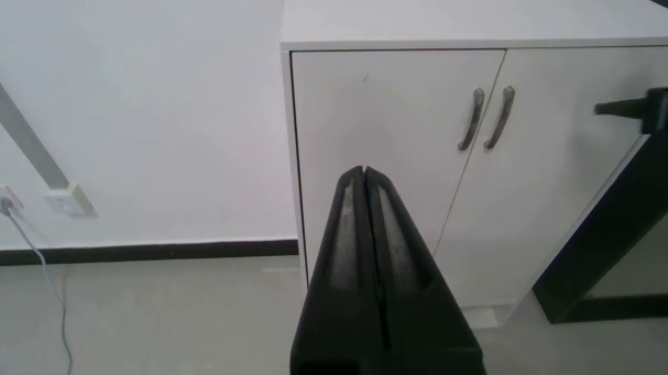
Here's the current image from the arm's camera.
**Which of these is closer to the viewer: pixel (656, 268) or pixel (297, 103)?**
pixel (297, 103)

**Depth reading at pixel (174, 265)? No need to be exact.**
about 102 cm

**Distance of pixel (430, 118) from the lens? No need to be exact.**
about 44 cm

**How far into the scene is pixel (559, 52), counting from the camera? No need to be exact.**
about 40 cm

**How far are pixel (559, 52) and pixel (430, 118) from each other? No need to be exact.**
about 15 cm

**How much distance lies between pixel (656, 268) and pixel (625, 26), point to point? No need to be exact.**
about 63 cm

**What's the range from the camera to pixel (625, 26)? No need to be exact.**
about 42 cm

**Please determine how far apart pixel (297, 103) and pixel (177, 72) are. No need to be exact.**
about 37 cm

